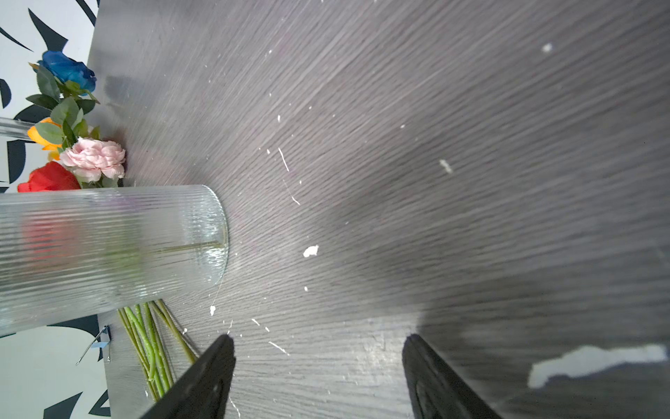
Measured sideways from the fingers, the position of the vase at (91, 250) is 13 cm left.
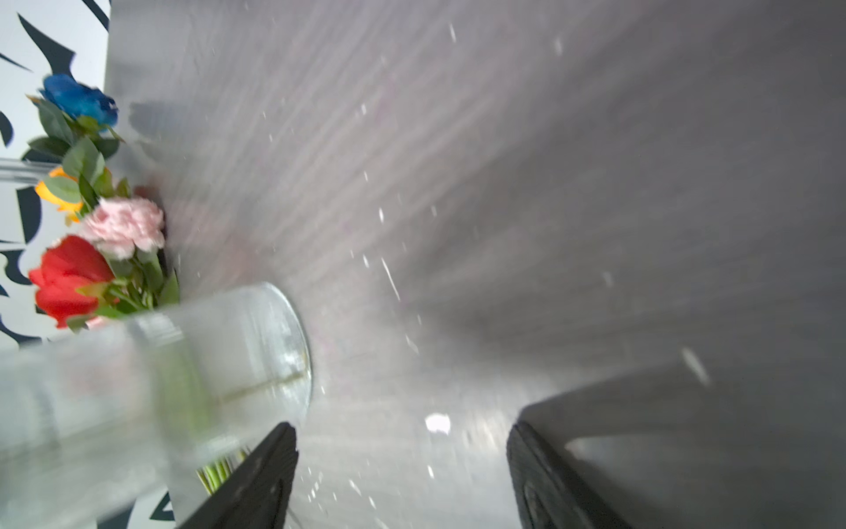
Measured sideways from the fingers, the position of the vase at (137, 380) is 11 cm left.
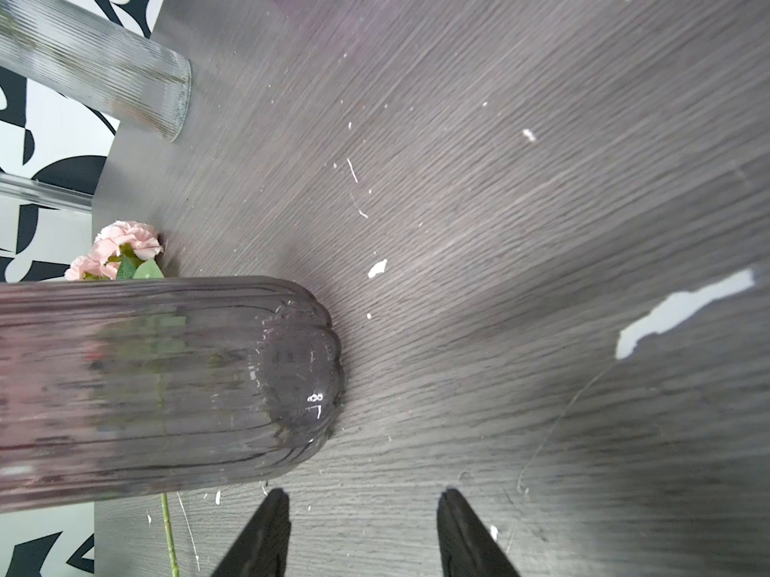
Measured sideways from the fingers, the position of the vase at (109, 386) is 10 cm left.
